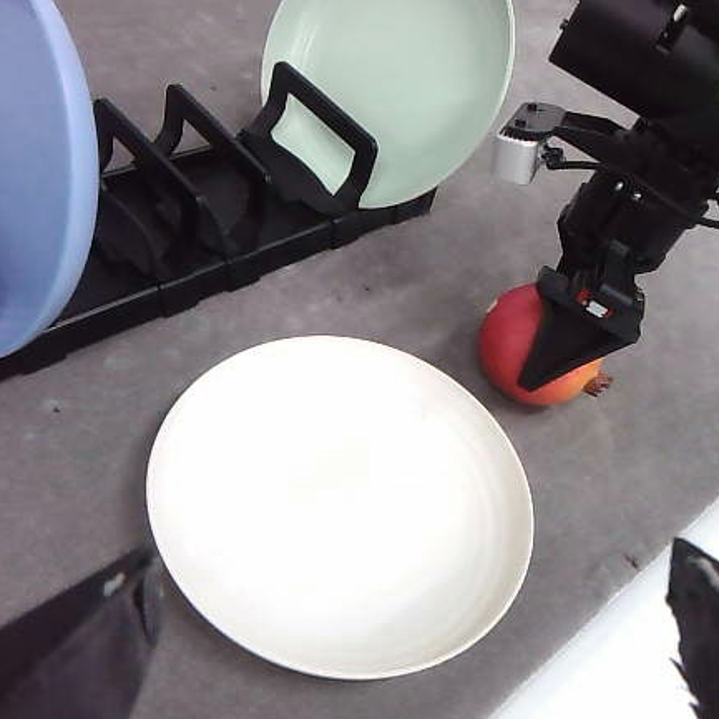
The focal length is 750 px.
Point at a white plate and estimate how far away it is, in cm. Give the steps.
Pixel: (341, 500)
Opposite edges: (148, 508), (530, 508)
Size in pixels = 530 - 148 = 382 px
Actual size ≈ 20.3 cm
Depth = focal length × actual size / size in pixels = 750 × 20.3 / 382 = 39.9 cm
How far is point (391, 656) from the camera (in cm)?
36.2
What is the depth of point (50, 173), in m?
0.331
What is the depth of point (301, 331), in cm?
49.4
